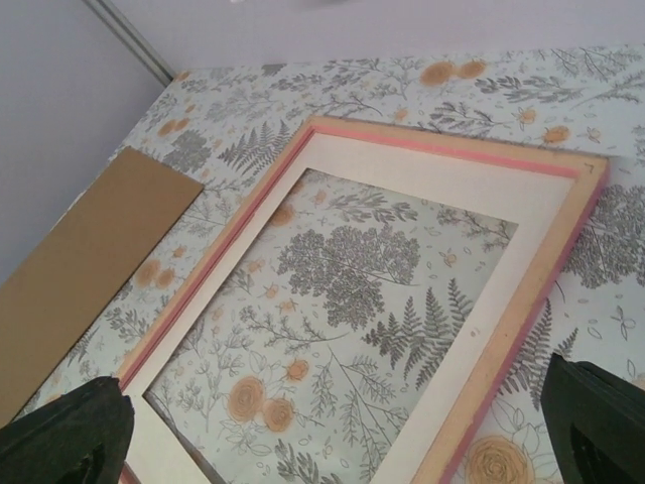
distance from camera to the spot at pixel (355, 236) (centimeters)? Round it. Close to 43cm.
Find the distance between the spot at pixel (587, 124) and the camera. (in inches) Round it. Close to 14in.
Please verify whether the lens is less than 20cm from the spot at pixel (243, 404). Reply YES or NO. NO
